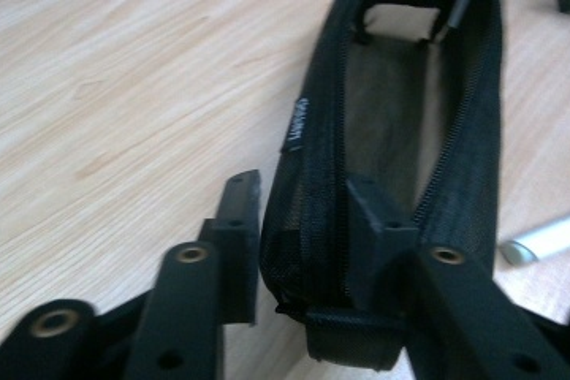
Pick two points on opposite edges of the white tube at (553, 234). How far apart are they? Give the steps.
Physical size: about 1.3 cm
Endpoints: (549, 223), (561, 251)
Size in the image = sqrt((561 - 549)^2 + (251 - 223)^2) = 30 px
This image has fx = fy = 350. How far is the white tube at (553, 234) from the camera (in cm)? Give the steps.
Depth = focal length * physical size / size in the image = 350 * 1.3 / 30 = 15.2 cm
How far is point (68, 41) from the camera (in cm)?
24.5
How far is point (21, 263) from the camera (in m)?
0.160
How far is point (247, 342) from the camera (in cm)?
13.9
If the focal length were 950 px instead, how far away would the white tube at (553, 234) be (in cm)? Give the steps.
Depth = focal length * physical size / size in the image = 950 * 1.3 / 30 = 41.2 cm
